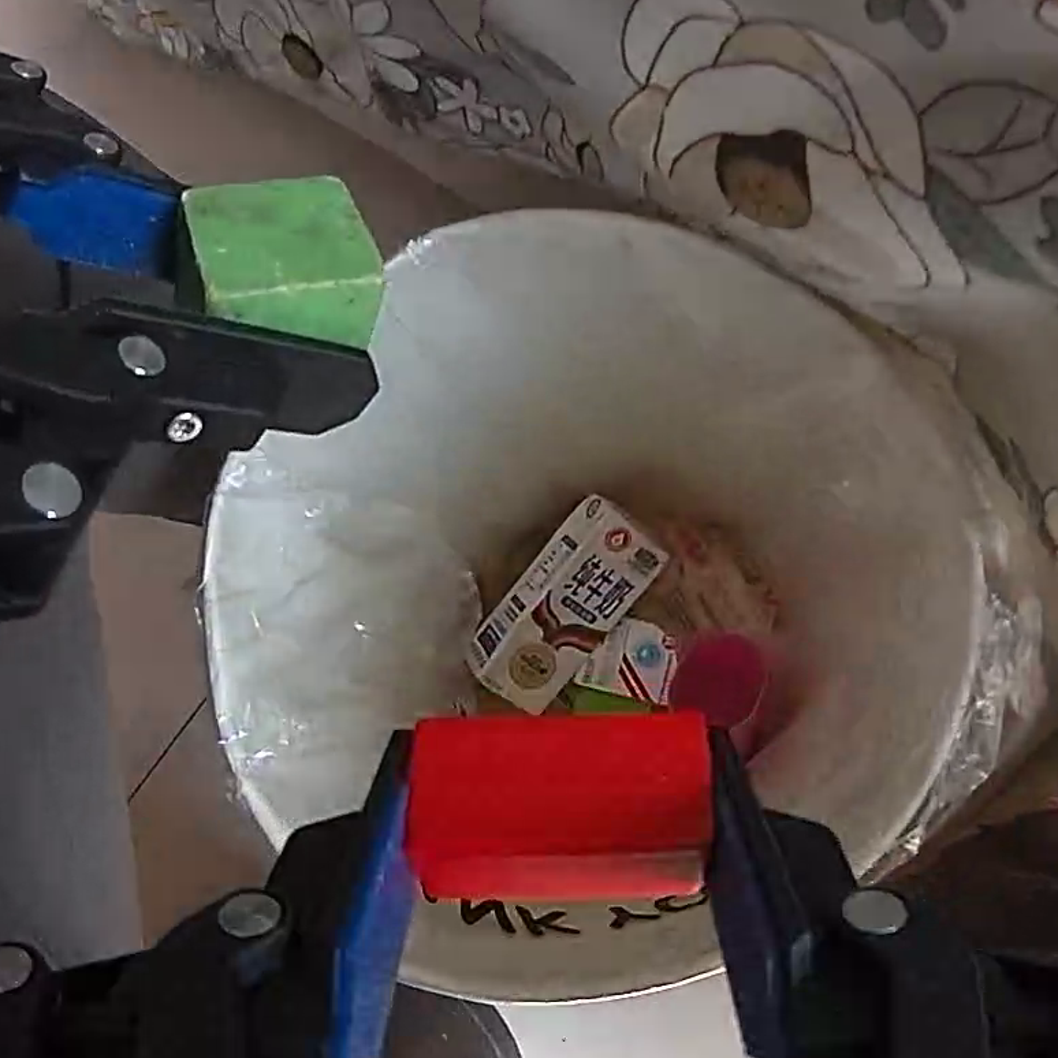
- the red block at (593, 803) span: 1.5 inches
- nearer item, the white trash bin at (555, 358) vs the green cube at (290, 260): the green cube
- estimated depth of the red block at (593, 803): 4.0 inches
